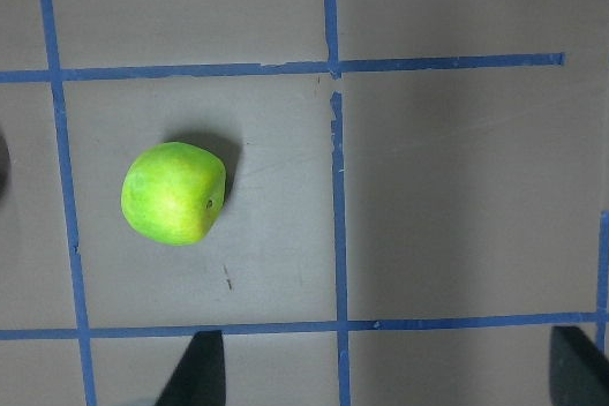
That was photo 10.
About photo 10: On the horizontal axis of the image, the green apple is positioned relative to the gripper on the left.
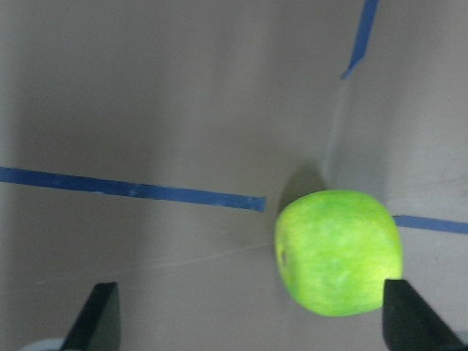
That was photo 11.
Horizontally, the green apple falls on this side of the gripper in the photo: right
